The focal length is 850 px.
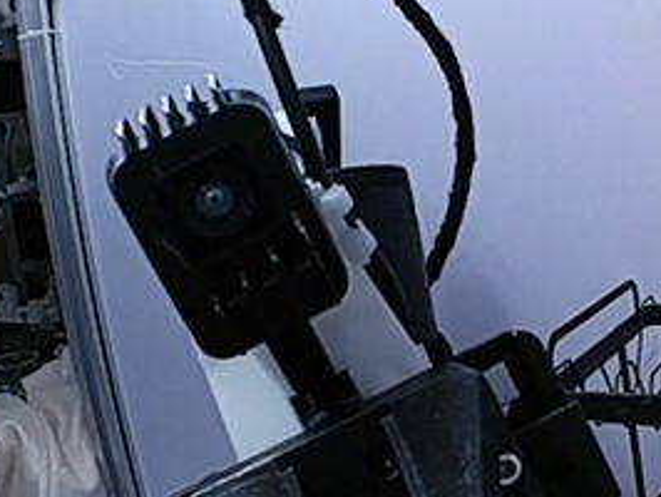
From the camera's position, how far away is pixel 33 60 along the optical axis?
729 mm

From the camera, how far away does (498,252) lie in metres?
0.723

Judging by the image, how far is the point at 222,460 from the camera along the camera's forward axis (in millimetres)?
788

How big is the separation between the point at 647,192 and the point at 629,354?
15.0 centimetres

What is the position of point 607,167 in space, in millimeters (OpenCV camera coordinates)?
(237, -70, 695)

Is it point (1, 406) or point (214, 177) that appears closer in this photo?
point (214, 177)

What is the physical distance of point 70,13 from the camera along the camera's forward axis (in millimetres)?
730

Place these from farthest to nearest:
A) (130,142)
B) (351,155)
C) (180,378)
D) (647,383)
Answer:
(180,378) > (351,155) > (647,383) > (130,142)

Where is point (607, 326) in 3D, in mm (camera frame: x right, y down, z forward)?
(226, 64, 663)

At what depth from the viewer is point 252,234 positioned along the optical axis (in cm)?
17.5

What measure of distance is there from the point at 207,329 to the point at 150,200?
0.031 meters

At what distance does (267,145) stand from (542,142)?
1.863 ft

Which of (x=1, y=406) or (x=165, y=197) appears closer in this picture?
(x=165, y=197)

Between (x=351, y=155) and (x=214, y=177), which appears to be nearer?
(x=214, y=177)

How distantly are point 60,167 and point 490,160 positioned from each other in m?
0.387

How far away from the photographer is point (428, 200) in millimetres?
708

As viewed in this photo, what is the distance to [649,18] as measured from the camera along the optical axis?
665 mm

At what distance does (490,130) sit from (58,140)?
0.389 metres

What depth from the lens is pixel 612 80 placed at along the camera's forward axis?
68.0 centimetres

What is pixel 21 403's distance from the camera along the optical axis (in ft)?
2.645

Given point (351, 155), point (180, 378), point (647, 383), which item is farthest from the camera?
point (180, 378)

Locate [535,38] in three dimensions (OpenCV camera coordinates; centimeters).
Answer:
(17.1, -17.8, 68.3)

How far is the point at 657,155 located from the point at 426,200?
8.08 inches
